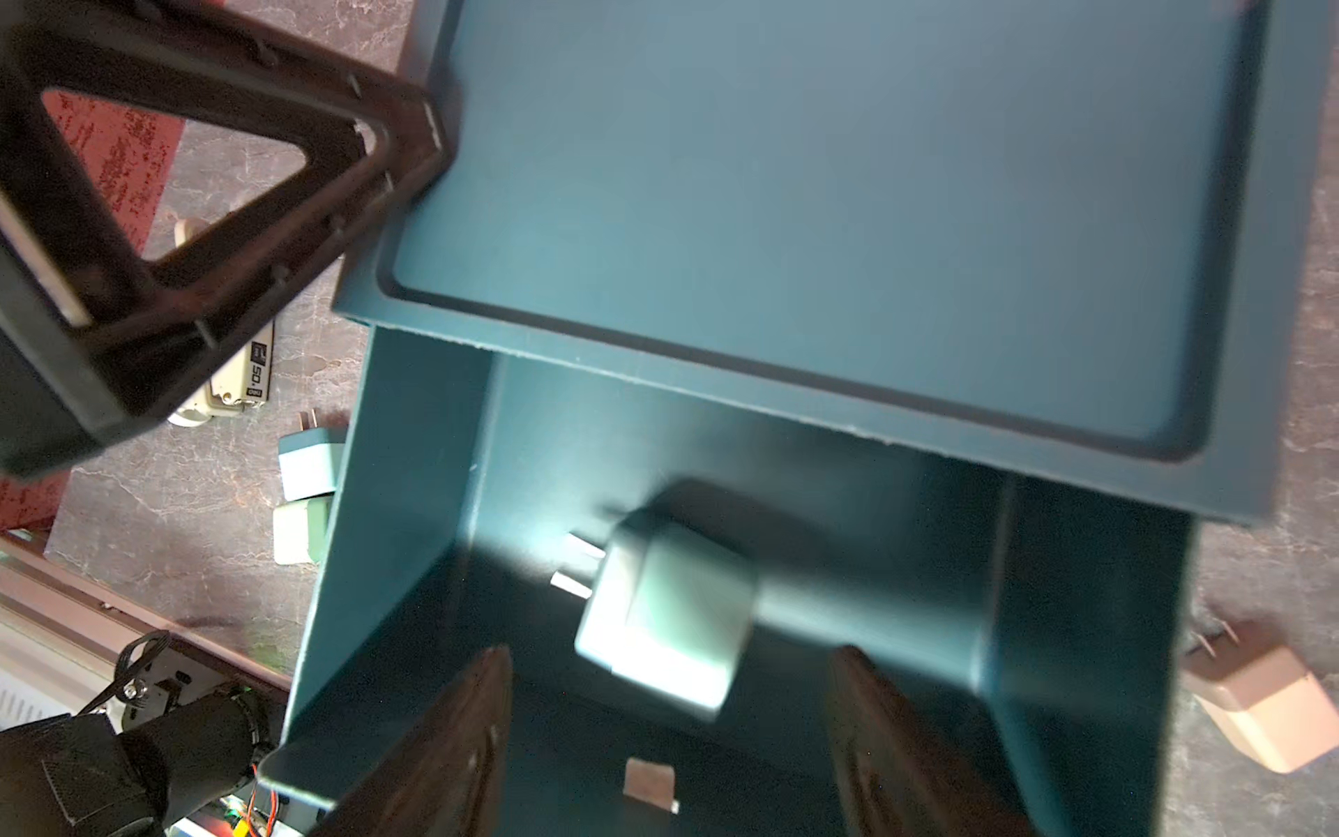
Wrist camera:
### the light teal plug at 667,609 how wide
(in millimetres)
That'd be about 46 millimetres.

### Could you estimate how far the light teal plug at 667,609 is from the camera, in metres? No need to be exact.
Approximately 0.13 metres.

